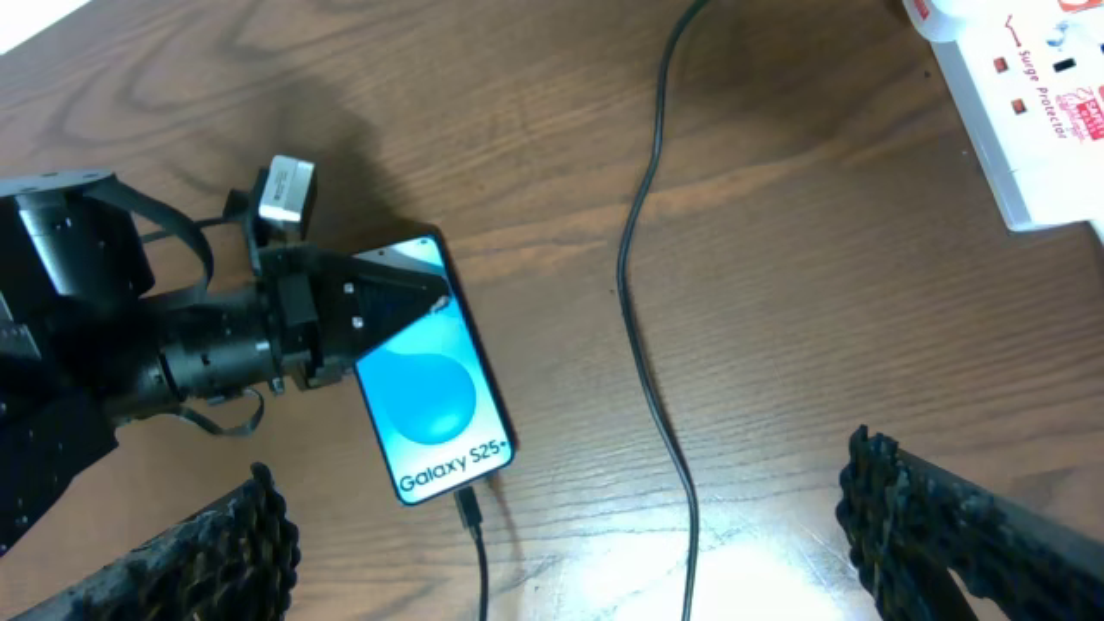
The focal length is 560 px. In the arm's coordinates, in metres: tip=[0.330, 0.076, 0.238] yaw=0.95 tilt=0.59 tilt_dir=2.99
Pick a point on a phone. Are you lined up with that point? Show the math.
Phone: at (423, 373)
Spot straight below the gripper: (668, 405)
Offset right in the image ≈ -0.148 m
Offset up in the image ≈ 0.017 m
Image right, in the arm's axes = (cos(yaw), sin(yaw)) = (cos(0.95), sin(0.95)) = (0.582, 0.813)
Image up, in the arm's axes = (-sin(yaw), cos(yaw)) = (-0.813, 0.582)
Move = offset right · image right + offset up · image up = -0.148 · (0.582, 0.813) + 0.017 · (-0.813, 0.582) = (-0.100, -0.110) m
Goal = tip + move = (0.330, 0.076) + (-0.100, -0.110) = (0.230, -0.034) m
Distance to move = √((-0.100)² + (-0.110)²) = 0.149 m
Lined up (within 0.02 m)? 0.149 ≥ 0.02, so no
